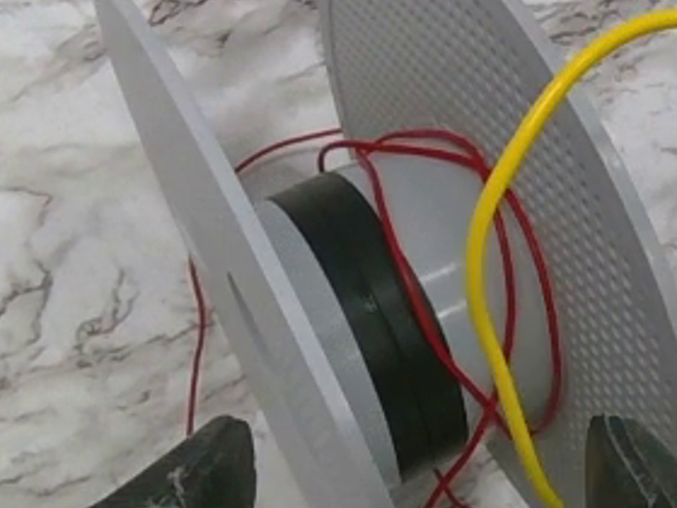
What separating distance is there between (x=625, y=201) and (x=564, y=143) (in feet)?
0.058

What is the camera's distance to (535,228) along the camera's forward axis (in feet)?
0.714

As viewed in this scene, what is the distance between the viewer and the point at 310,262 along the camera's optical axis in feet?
0.782

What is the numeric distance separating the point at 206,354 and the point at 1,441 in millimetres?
71

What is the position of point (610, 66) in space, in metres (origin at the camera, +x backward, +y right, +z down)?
(-0.405, 0.107, -0.074)

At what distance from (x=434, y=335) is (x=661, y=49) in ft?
0.746

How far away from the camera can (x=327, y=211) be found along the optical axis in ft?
0.813

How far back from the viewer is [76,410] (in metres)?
0.361

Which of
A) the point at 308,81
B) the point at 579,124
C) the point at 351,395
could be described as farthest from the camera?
the point at 308,81

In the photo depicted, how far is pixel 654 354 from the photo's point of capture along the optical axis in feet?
0.639

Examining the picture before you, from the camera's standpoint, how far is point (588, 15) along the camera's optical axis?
40.9cm

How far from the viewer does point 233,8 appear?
395mm

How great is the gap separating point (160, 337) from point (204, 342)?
0.015 m

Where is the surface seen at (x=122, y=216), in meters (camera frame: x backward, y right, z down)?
(-0.376, -0.073, -0.012)

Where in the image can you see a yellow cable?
[654,22]

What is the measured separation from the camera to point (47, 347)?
0.364 meters

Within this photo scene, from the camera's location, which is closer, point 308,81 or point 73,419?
point 73,419

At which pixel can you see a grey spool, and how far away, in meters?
[397, 322], 0.235 meters

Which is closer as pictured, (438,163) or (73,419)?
(438,163)
